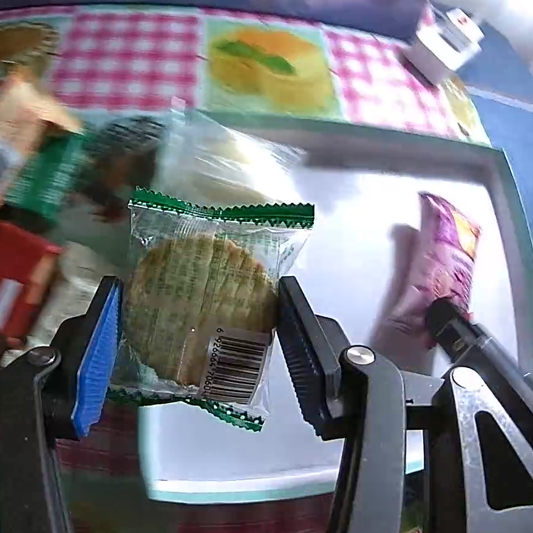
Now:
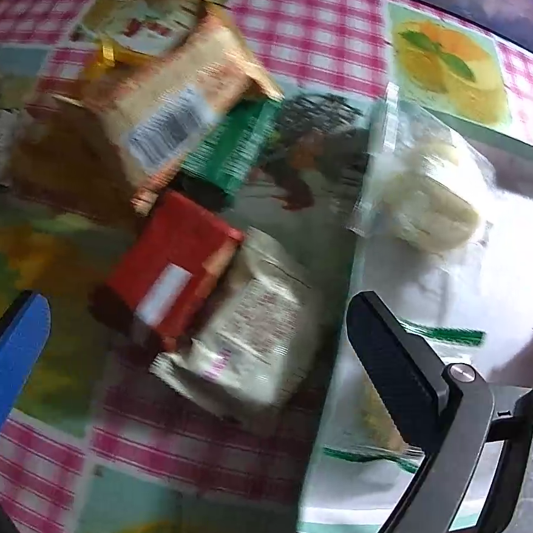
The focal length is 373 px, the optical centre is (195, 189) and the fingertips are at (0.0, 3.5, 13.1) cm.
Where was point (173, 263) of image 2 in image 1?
[6, 278]
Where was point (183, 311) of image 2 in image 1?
[18, 315]
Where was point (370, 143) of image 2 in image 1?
[160, 156]
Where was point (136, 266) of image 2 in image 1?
out of view
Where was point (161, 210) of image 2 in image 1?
out of view
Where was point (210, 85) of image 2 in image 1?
[10, 133]
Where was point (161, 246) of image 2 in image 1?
out of view
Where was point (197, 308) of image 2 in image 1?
[32, 312]
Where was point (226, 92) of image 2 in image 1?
[22, 136]
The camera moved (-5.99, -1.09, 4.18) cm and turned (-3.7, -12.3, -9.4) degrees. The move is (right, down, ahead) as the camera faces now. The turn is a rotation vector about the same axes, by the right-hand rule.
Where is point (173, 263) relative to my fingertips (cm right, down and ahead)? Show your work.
In image 1: (6, 278)
Lens distortion: too large to triangulate
Depth by eye ≈ 16.8 cm
Right of the camera = (x - centre x) × depth / focal length = (173 - 195) × 16.8 / 373 = -1.0 cm
Down from the camera = (y - centre y) × depth / focal length = (263 - 189) × 16.8 / 373 = 3.3 cm
Offset = (right, down, depth) - fingertips = (-1.0, 3.3, 16.8) - (0.0, 3.5, 13.1) = (-1.0, -0.2, 3.7) cm
Is that point where the fingertips would close? no
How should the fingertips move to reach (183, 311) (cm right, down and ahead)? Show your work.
In image 1: (18, 315)
Lens distortion: too large to triangulate
Depth by eye ≈ 15.9 cm
Right of the camera ≈ -0.5 cm
Down from the camera ≈ 5.4 cm
Offset = (right, down, depth) - fingertips = (-0.5, 5.4, 15.9) - (0.0, 3.5, 13.1) = (-0.5, 1.9, 2.8) cm
Is that point where the fingertips would close? no
